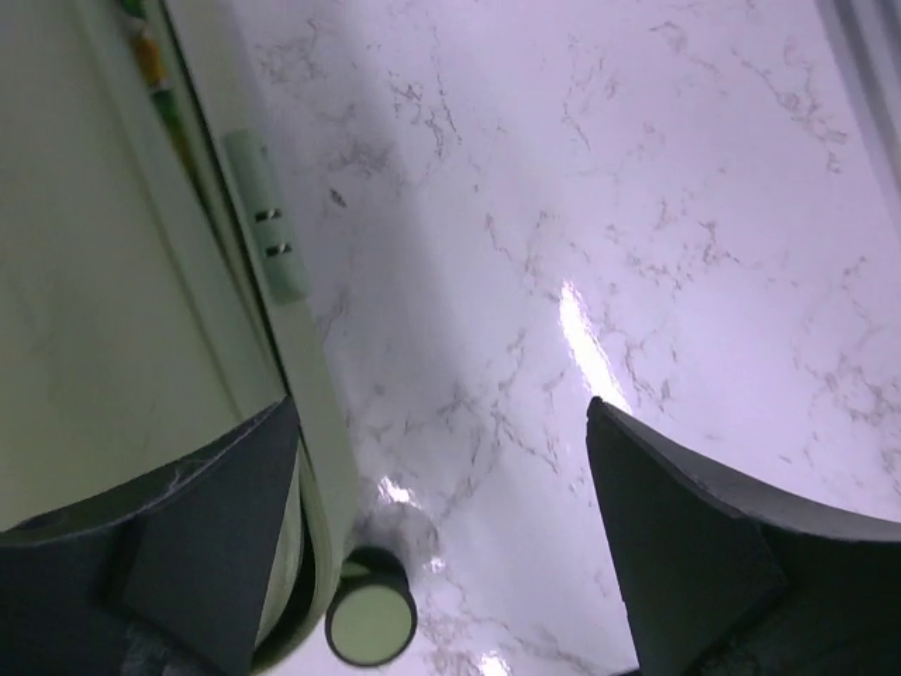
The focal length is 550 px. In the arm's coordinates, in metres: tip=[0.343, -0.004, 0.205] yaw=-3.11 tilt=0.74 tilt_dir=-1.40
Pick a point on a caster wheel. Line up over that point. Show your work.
Caster wheel: at (370, 618)
Going straight down, the gripper lands at: (481, 331)
Offset right in the picture ~ -0.061 m
Offset up in the picture ~ -0.164 m
Picture right, in the arm's axes = (cos(yaw), sin(yaw)) = (cos(-3.11), sin(-3.11)) = (-1.000, -0.032)
Picture up, in the arm's axes = (-sin(yaw), cos(yaw)) = (0.032, -1.000)
Move = offset right * picture right + offset up * picture up = -0.061 * (-1.000, -0.032) + (-0.164) * (0.032, -1.000) = (0.056, 0.166) m
Target = tip + move = (0.343, -0.004) + (0.056, 0.166) = (0.399, 0.162) m
Length of the move = sqrt(0.056**2 + 0.166**2) = 0.175 m
Lined up before the move (within 0.02 m)? 0.175 >= 0.02, so no
